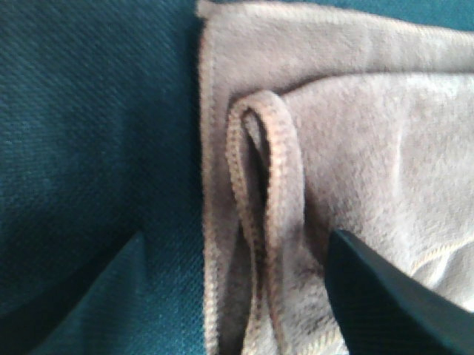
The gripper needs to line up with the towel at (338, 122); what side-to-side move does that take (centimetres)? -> 3.8 cm right
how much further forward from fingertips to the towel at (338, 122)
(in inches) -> 1.1 in
